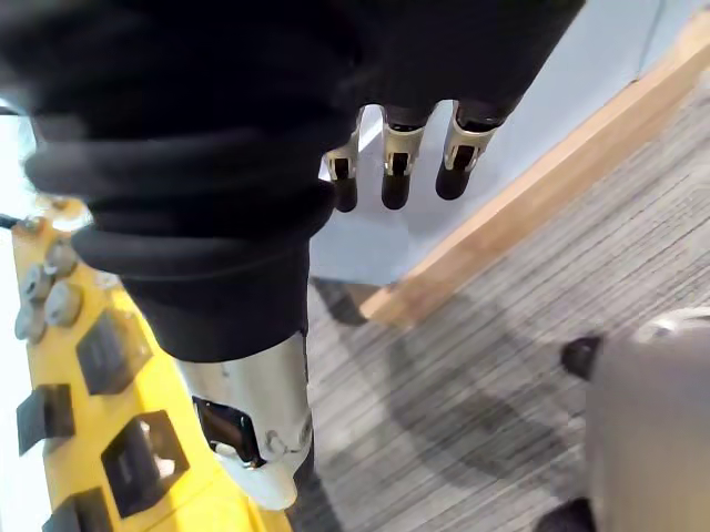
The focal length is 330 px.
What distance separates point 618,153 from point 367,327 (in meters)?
0.499

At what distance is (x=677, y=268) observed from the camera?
0.494 meters

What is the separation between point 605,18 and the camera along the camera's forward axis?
255mm

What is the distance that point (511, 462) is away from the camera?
529mm

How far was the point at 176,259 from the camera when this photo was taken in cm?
6.0

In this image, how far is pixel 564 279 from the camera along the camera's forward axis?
55.1cm

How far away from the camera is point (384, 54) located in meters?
0.061

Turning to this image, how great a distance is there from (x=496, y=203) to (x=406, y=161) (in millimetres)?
324

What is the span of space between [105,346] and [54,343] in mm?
248

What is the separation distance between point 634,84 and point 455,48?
50.3 centimetres

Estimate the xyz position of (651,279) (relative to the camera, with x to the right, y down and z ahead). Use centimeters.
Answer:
(45.8, 0.4, 50.5)

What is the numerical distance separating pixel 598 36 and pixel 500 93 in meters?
0.289

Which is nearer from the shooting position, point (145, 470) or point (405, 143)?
point (405, 143)

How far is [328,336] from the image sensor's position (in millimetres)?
710

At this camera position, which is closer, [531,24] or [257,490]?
[531,24]

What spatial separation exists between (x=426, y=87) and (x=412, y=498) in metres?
0.660

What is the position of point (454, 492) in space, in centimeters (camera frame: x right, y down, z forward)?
(17.7, 35.2, 55.3)

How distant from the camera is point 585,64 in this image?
0.985 ft

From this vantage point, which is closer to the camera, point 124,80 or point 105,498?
point 124,80

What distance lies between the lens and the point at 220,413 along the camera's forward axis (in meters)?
0.104

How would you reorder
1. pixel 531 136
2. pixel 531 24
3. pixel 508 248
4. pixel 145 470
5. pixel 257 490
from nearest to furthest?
pixel 531 24 < pixel 257 490 < pixel 531 136 < pixel 145 470 < pixel 508 248

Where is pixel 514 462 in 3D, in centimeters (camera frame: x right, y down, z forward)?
(26.3, 29.0, 52.8)

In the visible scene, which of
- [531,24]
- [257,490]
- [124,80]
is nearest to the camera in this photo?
[124,80]
